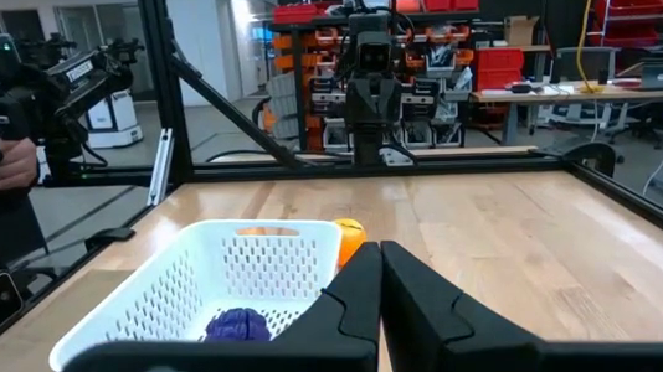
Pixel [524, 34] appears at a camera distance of 3.430 meters.
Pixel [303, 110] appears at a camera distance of 2.546 meters.
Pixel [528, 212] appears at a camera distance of 0.560 meters.
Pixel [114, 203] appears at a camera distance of 2.993 meters.
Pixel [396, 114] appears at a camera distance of 0.552 meters.
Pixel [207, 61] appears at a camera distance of 4.802 meters.
